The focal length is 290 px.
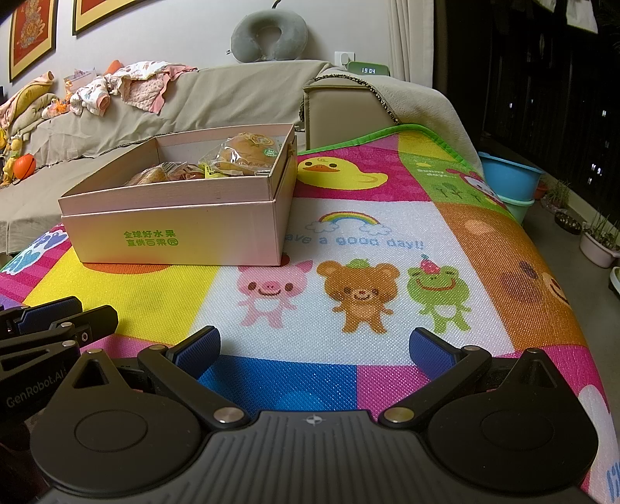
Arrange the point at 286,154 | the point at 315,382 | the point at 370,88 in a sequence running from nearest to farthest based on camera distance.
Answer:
the point at 315,382 → the point at 286,154 → the point at 370,88

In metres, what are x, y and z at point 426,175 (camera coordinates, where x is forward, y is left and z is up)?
(0.378, -0.161, 0.125)

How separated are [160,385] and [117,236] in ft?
0.601

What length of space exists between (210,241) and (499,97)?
3399 mm

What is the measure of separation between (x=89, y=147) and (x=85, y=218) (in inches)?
55.16

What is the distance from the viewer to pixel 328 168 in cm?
39.1

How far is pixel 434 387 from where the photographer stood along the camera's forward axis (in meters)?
0.064

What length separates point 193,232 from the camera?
0.639ft

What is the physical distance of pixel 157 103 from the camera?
951 mm

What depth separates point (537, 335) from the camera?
0.477 feet

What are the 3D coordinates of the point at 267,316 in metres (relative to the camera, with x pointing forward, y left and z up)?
(0.173, 0.028, -0.033)

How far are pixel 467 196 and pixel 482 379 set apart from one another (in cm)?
30.6

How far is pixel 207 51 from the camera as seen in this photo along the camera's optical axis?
3.234ft

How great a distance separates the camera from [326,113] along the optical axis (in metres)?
0.439

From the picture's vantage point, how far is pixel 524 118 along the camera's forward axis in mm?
2099

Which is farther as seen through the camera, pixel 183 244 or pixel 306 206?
pixel 306 206

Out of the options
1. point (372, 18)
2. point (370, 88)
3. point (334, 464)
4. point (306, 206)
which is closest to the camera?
point (334, 464)

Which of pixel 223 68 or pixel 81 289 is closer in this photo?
pixel 81 289

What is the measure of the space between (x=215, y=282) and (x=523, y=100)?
3348 mm

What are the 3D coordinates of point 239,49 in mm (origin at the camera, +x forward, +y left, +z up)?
(940, 312, 888)

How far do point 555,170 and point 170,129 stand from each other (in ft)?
9.324

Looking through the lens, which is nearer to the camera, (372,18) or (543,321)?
(543,321)

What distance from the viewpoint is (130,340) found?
0.494 ft
